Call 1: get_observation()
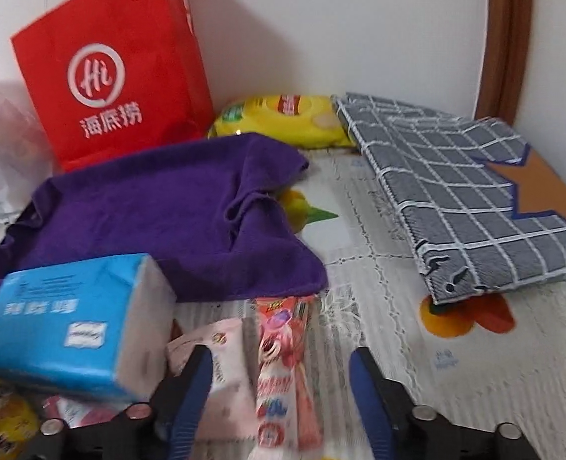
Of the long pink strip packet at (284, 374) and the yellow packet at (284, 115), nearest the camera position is the long pink strip packet.
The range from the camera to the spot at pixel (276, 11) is 0.352 m.
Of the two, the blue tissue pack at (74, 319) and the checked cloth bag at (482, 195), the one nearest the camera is the blue tissue pack.
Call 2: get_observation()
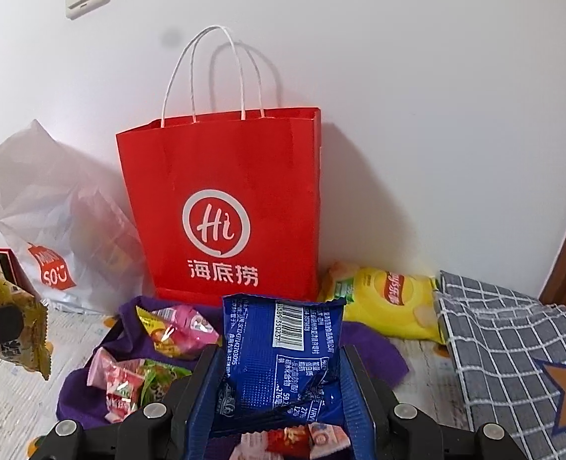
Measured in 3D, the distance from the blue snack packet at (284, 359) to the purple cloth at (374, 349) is 0.262 m.
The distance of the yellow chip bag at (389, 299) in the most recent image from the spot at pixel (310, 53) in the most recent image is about 0.335 m.
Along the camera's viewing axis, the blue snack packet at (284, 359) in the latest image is 0.104 m out.
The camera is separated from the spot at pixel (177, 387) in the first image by 0.080 m.
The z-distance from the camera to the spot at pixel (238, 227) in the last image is 0.338 m.
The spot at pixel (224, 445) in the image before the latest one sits 0.138 m from the camera.
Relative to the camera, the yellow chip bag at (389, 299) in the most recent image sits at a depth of 0.390 m.
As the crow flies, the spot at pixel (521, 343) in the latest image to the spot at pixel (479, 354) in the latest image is 0.118 m.
